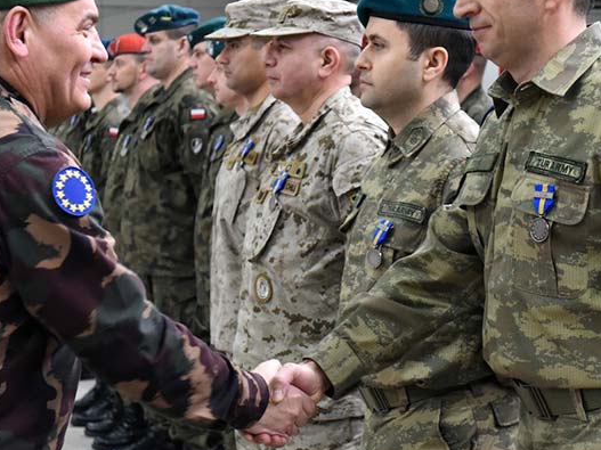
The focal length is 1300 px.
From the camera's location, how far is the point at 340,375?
8.99 ft

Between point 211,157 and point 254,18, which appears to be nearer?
point 254,18

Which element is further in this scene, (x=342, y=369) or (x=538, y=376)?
(x=342, y=369)

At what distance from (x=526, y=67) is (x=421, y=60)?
0.81 meters

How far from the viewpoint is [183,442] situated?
5.79 m

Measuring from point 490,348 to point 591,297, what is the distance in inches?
10.4

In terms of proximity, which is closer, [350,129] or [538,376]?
[538,376]

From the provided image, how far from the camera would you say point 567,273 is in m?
2.23

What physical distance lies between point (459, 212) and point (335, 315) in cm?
107

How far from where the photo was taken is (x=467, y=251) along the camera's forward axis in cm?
261

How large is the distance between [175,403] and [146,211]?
143 inches

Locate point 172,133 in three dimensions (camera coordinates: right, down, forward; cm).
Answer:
(-57, -41, 580)

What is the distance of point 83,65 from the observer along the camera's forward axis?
233 cm

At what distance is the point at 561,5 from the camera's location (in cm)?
240

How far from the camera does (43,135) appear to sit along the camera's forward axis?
218 cm

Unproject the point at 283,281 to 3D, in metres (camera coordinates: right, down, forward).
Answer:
(-0.05, 0.16, 3.66)

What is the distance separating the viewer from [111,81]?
7.50 meters

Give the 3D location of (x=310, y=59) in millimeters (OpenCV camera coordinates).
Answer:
(31, -494, 3882)

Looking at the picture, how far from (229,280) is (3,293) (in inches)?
87.1

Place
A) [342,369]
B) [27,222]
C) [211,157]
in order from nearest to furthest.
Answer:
[27,222]
[342,369]
[211,157]

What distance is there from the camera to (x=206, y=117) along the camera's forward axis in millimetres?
5723

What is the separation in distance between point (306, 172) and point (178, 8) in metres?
2.88

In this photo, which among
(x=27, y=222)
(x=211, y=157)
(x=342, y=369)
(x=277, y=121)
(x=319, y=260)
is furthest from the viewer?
(x=211, y=157)
